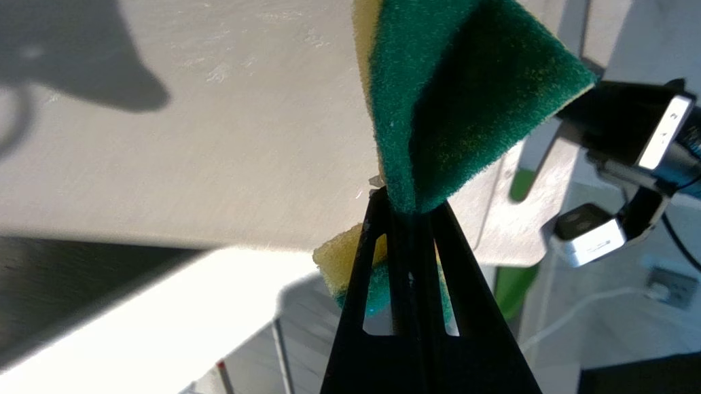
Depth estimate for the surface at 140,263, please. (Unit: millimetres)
313 mm

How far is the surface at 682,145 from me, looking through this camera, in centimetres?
27.5 cm

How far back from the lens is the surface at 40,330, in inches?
10.4 in

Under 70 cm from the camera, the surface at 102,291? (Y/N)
Y

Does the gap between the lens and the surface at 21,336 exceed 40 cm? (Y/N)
N

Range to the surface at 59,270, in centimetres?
31.9 cm

